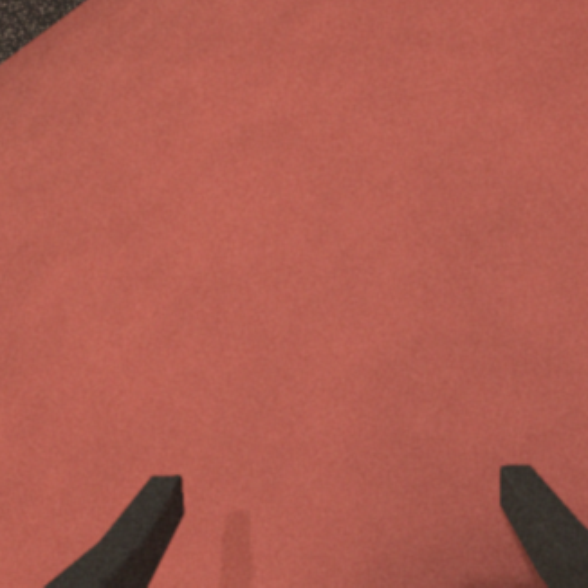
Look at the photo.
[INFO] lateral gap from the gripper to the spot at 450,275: 5.0 cm to the right
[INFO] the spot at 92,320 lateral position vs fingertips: 16.1 cm to the left
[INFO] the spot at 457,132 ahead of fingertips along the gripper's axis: 12.9 cm
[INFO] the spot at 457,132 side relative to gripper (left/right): right
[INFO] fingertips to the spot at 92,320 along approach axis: 16.9 cm
